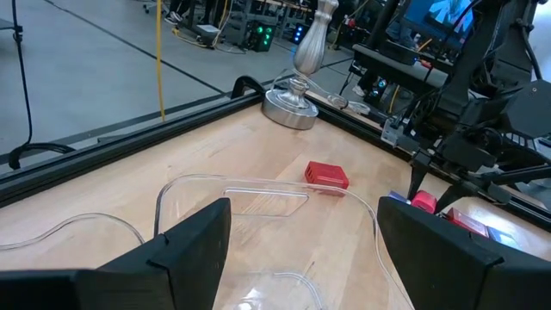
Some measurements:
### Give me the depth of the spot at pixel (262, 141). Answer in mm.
Around 494 mm.

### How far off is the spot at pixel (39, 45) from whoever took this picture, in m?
2.337 m, roughly.

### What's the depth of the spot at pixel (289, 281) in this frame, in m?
It's 0.276 m away.

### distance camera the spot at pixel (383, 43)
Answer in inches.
41.8 in from the camera.

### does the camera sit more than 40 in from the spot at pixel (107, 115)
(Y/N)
Y.

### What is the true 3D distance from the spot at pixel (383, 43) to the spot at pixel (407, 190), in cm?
It's about 75.4 cm.

